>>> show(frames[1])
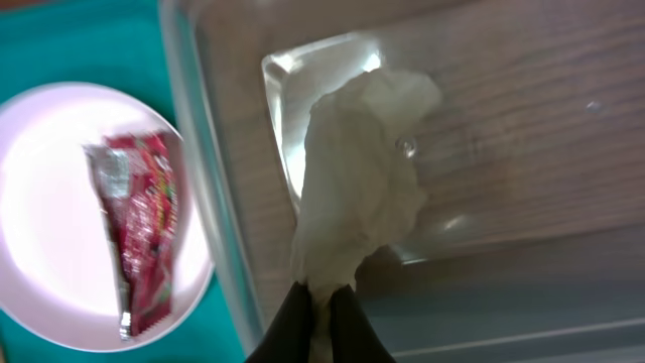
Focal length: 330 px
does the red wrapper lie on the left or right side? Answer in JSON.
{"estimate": "left"}
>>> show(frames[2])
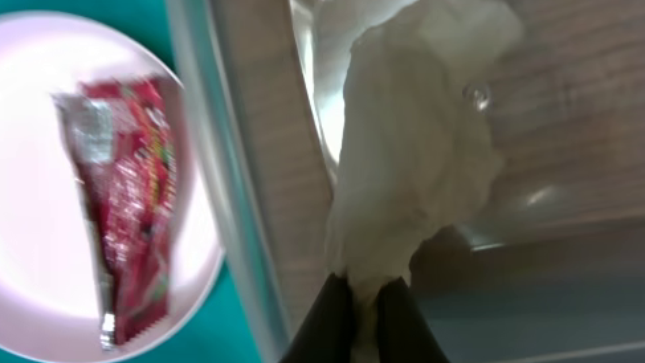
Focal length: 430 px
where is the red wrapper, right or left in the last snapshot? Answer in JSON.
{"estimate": "left"}
